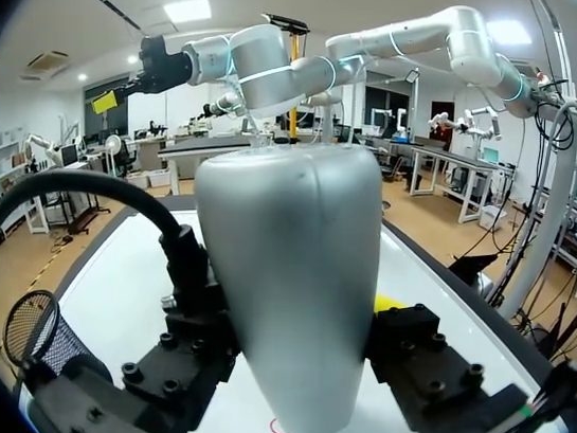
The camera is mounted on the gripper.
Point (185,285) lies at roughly 6.9 centimetres from the camera.
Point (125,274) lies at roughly 27.1 centimetres from the camera.
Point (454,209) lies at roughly 259.5 centimetres from the camera.
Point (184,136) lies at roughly 346.2 centimetres from the camera.
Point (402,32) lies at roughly 36.2 centimetres from the camera.
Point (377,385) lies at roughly 14.7 centimetres from the camera.
